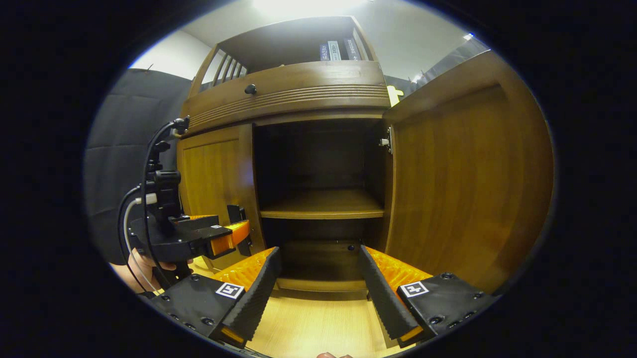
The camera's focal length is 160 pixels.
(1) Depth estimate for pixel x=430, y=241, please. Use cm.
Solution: Estimated at 15.7 cm.
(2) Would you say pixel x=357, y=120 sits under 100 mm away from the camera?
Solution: no
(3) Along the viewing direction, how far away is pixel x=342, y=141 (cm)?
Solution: I'd estimate 63.5 cm.
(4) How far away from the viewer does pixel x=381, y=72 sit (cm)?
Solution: Its depth is about 24.5 cm.
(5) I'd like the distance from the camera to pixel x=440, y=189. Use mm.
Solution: Close to 146 mm.
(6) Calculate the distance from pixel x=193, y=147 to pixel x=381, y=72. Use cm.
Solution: Around 48.4 cm.
